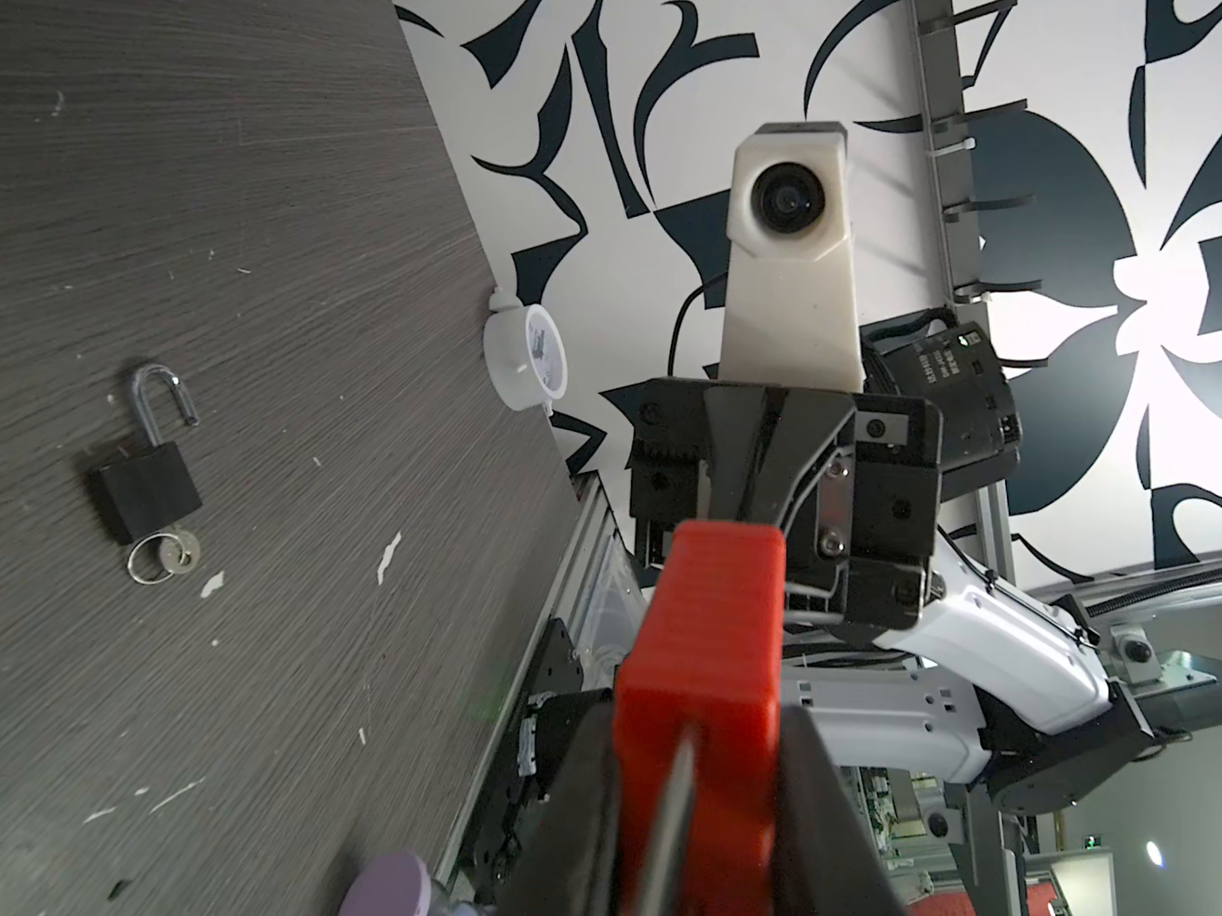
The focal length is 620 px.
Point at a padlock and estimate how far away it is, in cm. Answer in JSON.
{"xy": [144, 489], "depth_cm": 23.8}
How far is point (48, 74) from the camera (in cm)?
24.6
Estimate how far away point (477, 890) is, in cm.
6.5
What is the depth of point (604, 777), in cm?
7.0
